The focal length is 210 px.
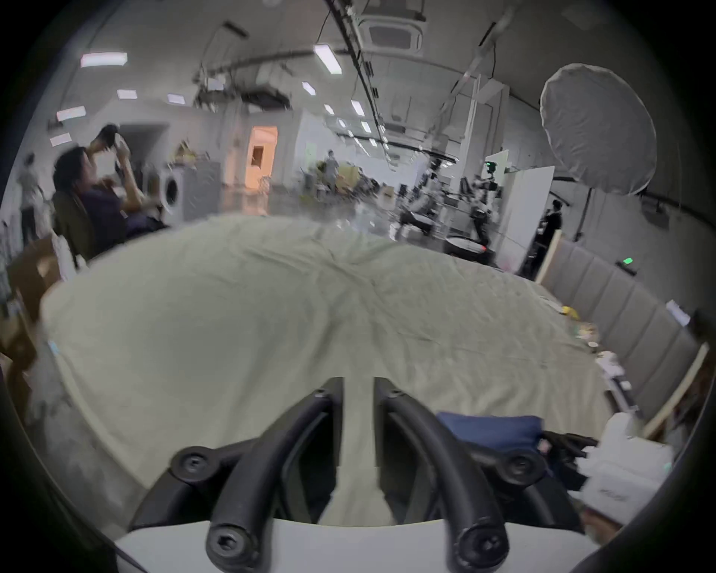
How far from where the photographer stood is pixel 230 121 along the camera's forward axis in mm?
4611

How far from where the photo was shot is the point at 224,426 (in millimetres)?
174

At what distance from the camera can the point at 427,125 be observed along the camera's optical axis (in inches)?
221.70

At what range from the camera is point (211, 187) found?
194.7cm

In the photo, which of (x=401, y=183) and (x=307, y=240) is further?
(x=401, y=183)

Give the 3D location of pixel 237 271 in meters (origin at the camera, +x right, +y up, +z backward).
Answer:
(-0.302, 0.041, -0.478)

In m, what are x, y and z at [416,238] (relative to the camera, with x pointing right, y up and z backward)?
(0.997, 0.834, -3.480)

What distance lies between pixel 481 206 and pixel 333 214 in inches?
114.94

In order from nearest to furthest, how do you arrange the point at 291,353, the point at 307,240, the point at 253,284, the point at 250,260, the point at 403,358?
1. the point at 291,353
2. the point at 403,358
3. the point at 253,284
4. the point at 250,260
5. the point at 307,240

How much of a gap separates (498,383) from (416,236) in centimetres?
339.1

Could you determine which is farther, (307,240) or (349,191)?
(349,191)

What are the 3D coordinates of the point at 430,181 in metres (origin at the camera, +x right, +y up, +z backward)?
(1.359, 1.984, -3.519)

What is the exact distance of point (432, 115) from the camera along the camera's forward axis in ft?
17.654

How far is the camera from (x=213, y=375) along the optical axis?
0.743 ft

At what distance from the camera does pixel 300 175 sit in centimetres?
607.2

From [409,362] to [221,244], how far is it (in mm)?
654

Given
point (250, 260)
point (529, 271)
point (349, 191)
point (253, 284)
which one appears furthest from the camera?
point (349, 191)

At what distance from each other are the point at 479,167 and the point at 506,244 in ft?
10.602

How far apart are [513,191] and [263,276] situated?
407.5 cm

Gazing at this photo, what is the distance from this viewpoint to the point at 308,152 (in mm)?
6076

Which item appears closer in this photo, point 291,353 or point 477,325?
point 291,353

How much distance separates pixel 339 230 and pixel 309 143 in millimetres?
6942

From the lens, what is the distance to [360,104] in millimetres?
5436
